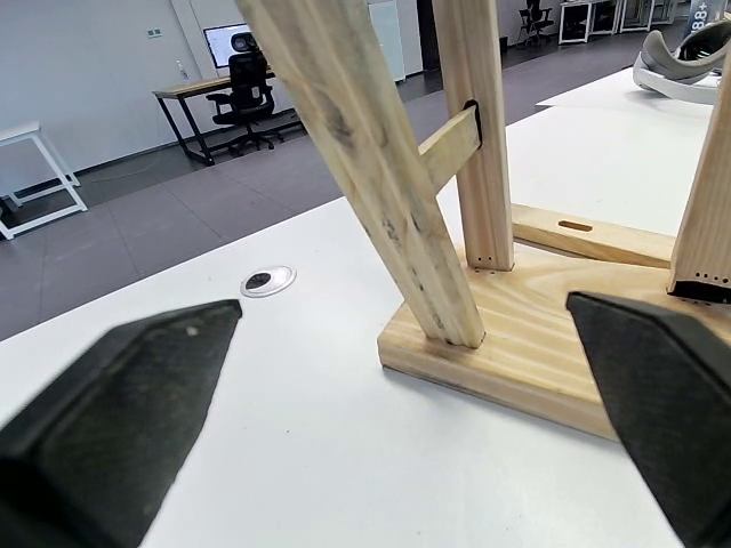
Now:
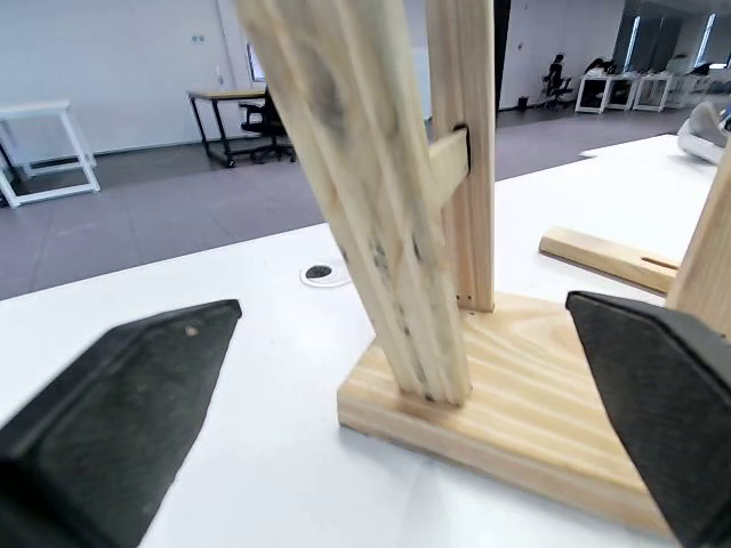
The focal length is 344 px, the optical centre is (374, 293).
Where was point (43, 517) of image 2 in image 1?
on the gripper
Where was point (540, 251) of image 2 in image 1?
hidden
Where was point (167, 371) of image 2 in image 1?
on the gripper
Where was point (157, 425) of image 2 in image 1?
on the gripper
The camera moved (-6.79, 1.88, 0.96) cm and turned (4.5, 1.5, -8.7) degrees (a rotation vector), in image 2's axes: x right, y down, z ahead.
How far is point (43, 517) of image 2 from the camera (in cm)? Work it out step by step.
In image 1: it moves with the camera, so can't triangulate
Depth by eye ~ 4.6 cm
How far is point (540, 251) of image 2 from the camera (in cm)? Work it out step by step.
In image 1: hidden, so can't triangulate
Depth by eye ~ 39.8 cm
